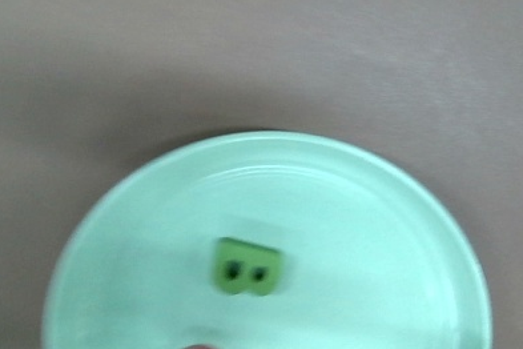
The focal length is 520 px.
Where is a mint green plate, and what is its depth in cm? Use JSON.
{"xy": [381, 297], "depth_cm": 24.8}
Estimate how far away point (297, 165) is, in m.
0.229
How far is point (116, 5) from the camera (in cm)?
21.7
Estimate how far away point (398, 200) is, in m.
0.230
